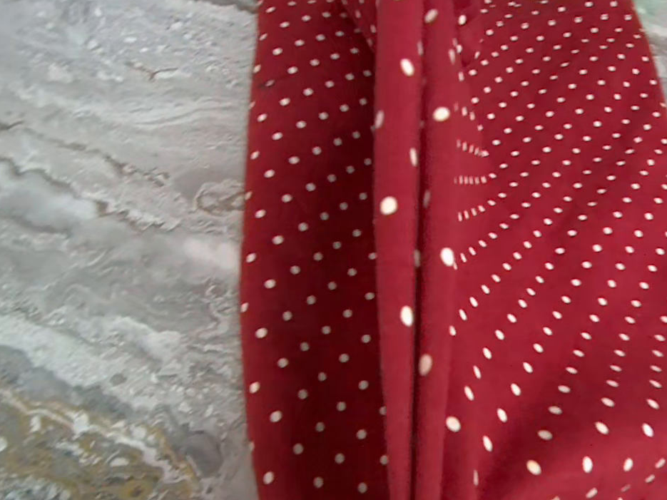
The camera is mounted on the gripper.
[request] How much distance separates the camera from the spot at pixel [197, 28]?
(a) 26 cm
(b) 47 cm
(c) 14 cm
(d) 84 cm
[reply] a
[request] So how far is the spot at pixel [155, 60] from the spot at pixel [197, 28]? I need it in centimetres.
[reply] 3 cm.
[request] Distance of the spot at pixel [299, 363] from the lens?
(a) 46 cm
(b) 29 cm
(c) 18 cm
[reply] c
